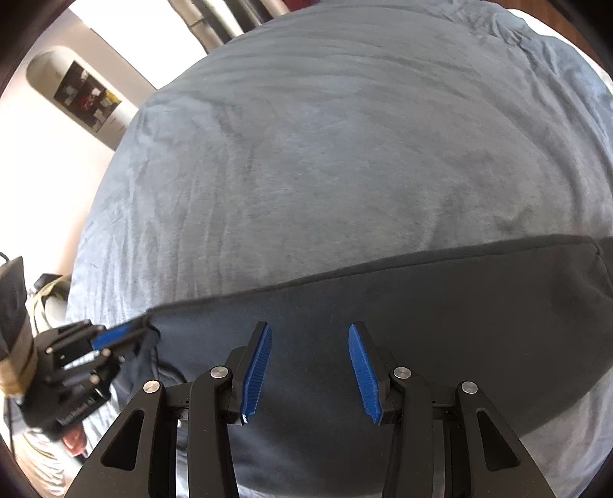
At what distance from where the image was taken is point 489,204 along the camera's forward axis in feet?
0.500

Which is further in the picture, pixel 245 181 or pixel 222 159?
pixel 222 159

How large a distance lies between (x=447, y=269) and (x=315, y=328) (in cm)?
10.2

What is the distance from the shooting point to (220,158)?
0.947 feet

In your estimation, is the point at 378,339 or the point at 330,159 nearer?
the point at 378,339

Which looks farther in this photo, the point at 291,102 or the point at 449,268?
the point at 291,102

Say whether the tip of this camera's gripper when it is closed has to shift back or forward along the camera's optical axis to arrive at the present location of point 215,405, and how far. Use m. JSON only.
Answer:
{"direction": "back", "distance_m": 0.071}

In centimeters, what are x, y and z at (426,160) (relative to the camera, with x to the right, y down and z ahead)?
(10.7, -9.5, 18.4)

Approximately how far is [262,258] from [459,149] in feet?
0.713

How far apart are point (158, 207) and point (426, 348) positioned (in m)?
0.396

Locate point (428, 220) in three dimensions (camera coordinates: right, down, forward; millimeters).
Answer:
(93, -34, 169)

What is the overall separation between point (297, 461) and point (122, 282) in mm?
363

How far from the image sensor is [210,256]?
0.236m

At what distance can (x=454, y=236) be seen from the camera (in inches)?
6.21

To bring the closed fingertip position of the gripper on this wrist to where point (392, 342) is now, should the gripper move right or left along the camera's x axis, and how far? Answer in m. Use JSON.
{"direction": "right", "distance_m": 0.053}

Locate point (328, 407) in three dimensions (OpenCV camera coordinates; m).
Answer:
(0.013, 0.101, 0.145)

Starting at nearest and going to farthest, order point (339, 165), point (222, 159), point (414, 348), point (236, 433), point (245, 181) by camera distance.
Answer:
point (414, 348) < point (236, 433) < point (339, 165) < point (245, 181) < point (222, 159)

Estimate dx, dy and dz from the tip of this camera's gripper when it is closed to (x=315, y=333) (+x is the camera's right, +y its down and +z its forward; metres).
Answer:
(0.003, 0.013, 0.036)

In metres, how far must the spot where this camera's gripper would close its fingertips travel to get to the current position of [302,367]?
0.050

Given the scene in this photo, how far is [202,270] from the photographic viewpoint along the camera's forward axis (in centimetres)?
23.5

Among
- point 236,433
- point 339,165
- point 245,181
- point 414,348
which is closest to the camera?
point 414,348

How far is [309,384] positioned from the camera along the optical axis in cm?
15.5

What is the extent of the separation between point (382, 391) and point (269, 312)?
127 mm

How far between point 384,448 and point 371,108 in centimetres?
32.6

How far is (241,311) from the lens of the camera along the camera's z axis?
0.189m

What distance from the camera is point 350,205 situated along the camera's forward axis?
197 mm

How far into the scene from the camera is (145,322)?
152mm
